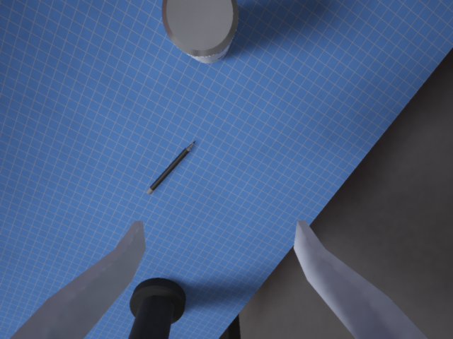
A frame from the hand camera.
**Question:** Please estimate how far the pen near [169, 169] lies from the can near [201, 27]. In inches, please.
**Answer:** ~8.1 inches

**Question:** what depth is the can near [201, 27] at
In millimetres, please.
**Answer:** ~176 millimetres

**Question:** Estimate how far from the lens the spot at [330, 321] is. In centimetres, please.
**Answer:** ~58.0 centimetres

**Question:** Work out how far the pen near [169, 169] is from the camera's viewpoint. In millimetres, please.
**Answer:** ~346 millimetres

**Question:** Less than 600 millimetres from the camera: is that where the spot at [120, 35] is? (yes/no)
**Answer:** yes

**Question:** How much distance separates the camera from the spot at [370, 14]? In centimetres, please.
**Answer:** ~29.4 centimetres

